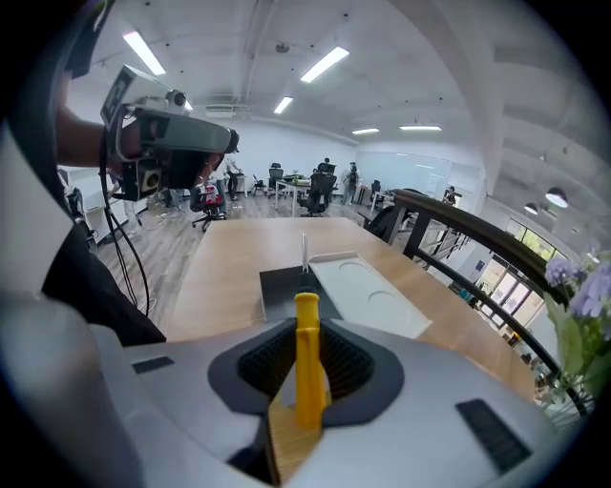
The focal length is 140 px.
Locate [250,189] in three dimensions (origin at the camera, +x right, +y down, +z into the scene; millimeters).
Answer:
(-1974, -2121, 4741)

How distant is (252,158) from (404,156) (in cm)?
533.8

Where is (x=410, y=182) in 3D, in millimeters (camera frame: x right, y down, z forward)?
(3570, -2273, 4068)

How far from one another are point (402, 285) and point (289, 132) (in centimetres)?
580.8

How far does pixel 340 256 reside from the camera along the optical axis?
0.350 m

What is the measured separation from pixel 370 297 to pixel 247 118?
591.1cm

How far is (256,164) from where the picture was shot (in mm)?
4439

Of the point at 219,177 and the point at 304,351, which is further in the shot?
the point at 219,177

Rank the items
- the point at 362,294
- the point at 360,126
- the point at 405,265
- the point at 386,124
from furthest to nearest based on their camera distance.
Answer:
1. the point at 360,126
2. the point at 386,124
3. the point at 405,265
4. the point at 362,294

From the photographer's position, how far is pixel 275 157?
14.887 feet

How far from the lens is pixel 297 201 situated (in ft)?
9.532

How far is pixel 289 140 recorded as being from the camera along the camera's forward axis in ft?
14.458

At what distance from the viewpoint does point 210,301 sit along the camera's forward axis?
27.9 cm

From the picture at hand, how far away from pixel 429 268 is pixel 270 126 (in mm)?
5818

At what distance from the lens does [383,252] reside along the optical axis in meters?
0.577

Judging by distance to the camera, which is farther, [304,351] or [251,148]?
[251,148]

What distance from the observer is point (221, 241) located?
1.640ft
